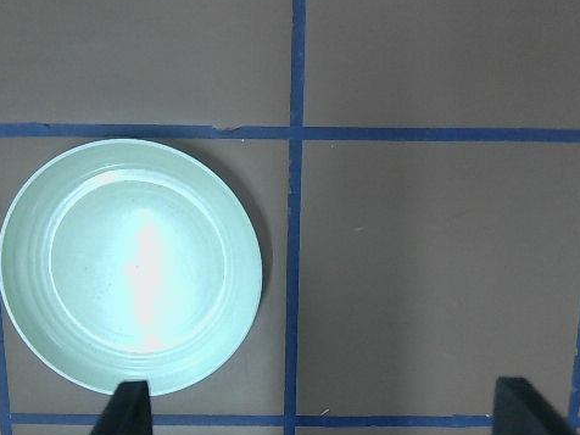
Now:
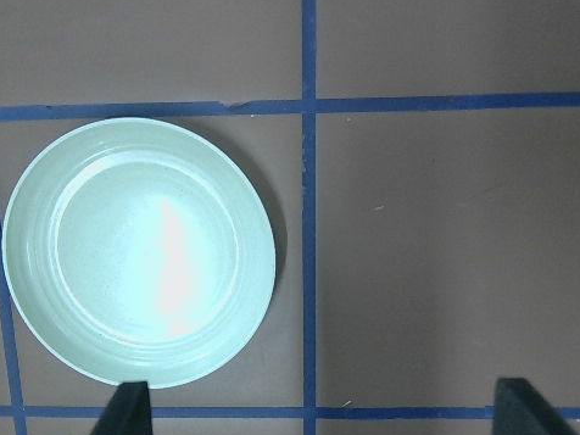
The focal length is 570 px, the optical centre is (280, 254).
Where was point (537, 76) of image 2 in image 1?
[505, 112]
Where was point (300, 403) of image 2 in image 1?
[280, 412]
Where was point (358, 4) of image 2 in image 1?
[344, 41]
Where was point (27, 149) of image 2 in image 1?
[24, 164]
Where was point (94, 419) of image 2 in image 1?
[82, 425]
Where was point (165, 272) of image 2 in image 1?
[155, 285]
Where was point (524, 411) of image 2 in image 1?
on the gripper
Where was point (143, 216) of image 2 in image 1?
[135, 231]
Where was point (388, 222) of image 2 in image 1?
[366, 242]
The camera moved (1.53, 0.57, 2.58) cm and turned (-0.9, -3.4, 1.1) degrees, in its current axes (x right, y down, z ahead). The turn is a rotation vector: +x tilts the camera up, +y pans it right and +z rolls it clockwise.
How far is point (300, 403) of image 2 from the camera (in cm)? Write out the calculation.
In image 1: (280, 412)
Lens distortion: small
With the camera's turn undone = (280, 412) rotated by (0.9, 3.4, -1.1) degrees = (317, 402)
Parallax in x = 317 - 300 = 17 px
Pixels from centre = 317 - 280 = 37 px
Depth = (focal length * move right - pixels from centre * move ahead) / parallax = (570 * 1.53 - 37 * 2.58) / 17 = (872.1 - 95.46) / 17 = 776.64 / 17 = 45.7 cm
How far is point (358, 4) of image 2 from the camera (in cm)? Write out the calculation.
In image 1: (344, 41)
Lens distortion: small
With the camera's turn undone = (344, 41) rotated by (0.9, 3.4, -1.1) degrees = (375, 27)
Parallax in y = 27 - 4 = 23 px
Pixels from centre = 27 - 254 = -227 px
Depth = (focal length * move down - pixels from centre * move ahead) / parallax = (570 * 0.57 - (-227) * 2.58) / 23 = (324.9 - (-585.66)) / 23 = 910.56 / 23 = 39.6 cm
